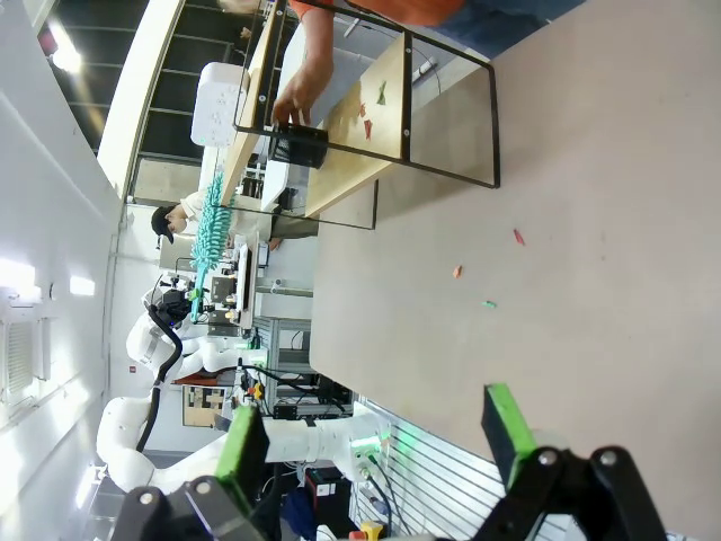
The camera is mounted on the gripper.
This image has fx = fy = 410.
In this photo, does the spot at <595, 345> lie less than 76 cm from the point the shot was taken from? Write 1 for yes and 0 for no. 1
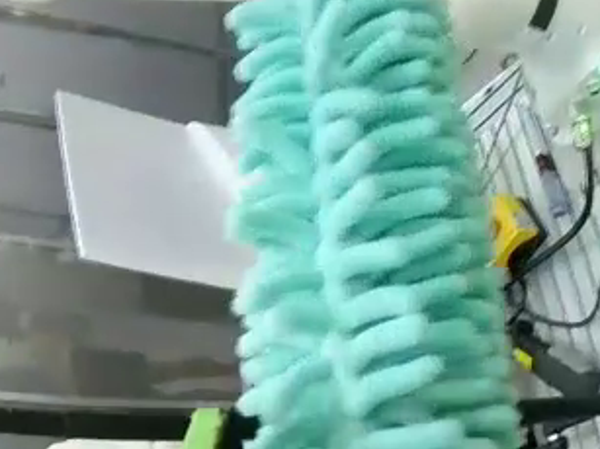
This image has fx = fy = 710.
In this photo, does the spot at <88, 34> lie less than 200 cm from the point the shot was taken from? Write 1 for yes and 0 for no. 0
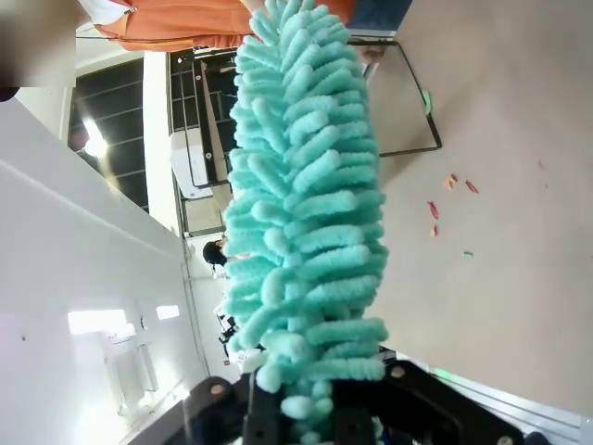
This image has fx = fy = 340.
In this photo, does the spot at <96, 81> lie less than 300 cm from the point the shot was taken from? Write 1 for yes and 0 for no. 0
